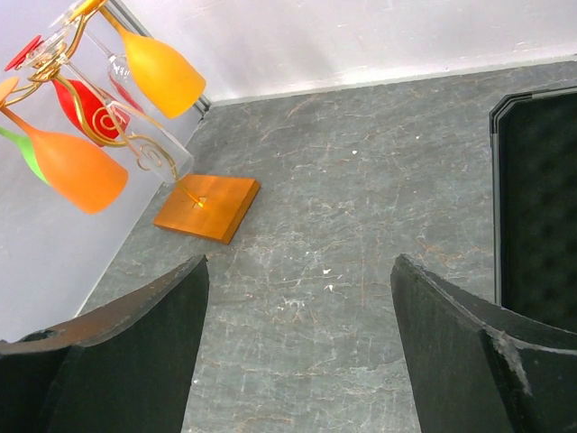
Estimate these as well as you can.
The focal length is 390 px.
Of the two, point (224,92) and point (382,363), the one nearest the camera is point (382,363).
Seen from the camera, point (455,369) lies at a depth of 0.085m.
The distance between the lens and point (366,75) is 0.686m.
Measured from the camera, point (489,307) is 0.092m away.
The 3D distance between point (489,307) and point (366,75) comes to 0.660m.
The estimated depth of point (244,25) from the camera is 0.732m.
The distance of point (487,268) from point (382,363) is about 0.148m.
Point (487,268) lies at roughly 0.399m from the camera.
